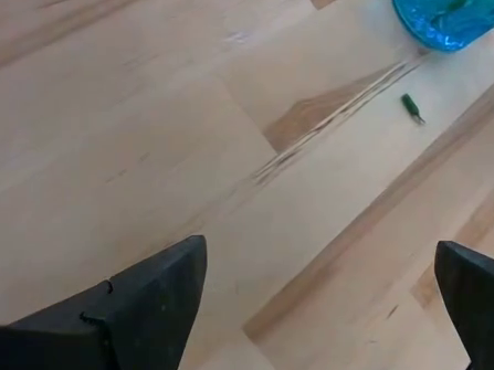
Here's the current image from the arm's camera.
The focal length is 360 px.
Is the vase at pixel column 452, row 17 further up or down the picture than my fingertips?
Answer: up
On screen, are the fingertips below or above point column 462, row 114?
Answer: below
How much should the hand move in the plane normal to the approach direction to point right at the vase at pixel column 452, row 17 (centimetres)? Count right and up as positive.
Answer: [+7.0, +7.9]
